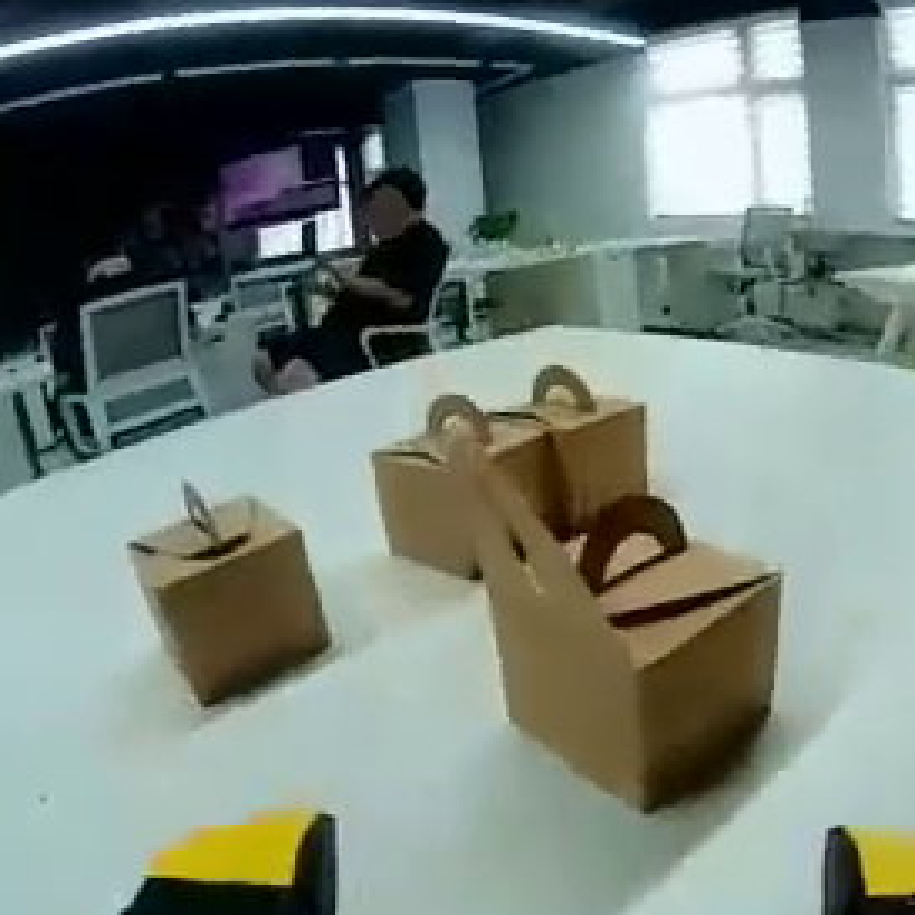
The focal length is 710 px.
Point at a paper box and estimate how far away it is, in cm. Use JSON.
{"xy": [423, 497], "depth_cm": 49.4}
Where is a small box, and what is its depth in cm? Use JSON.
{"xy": [601, 457], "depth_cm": 55.6}
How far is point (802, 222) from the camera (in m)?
4.528
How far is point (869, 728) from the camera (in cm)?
31.6
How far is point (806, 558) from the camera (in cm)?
47.9
